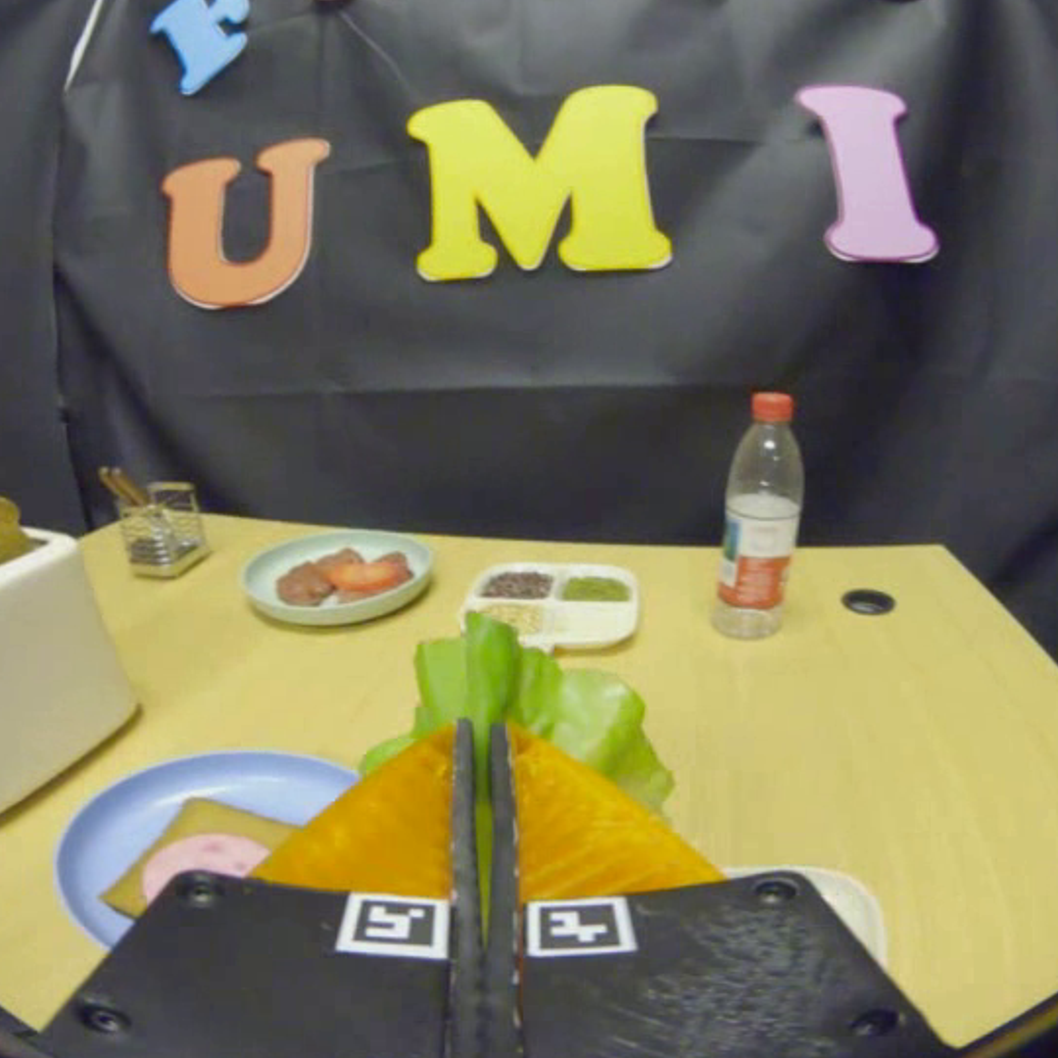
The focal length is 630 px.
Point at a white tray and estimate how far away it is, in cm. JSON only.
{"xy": [575, 624], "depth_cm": 54.8}
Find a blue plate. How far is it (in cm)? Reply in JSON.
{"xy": [261, 780], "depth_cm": 31.3}
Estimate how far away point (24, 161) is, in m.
0.79
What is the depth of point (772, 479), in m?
0.48
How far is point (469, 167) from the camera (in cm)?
82.2
